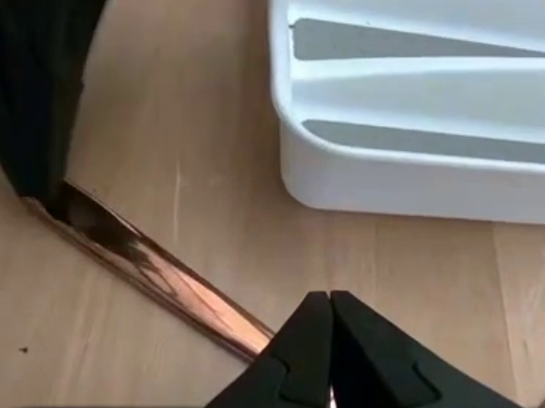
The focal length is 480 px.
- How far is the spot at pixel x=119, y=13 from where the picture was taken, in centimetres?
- 20.9 cm
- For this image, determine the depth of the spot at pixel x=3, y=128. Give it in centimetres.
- 13.3 cm
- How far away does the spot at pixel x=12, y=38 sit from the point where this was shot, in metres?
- 0.124 m
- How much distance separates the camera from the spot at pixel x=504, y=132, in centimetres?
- 19.6 cm
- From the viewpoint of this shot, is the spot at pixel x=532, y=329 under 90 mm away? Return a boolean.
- false
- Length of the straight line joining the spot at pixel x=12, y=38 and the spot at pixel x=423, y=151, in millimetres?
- 141 mm
